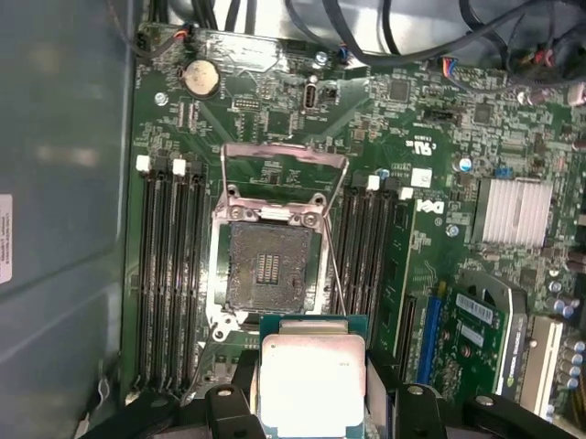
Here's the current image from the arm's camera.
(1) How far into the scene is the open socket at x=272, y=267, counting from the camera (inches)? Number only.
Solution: 9.3
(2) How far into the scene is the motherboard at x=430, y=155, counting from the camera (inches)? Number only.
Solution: 9.5
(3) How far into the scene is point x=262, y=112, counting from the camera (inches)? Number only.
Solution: 9.0
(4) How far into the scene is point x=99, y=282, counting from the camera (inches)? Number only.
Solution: 8.0
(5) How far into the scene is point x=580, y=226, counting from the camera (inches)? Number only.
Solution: 10.1
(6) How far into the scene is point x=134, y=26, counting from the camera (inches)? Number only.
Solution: 8.4
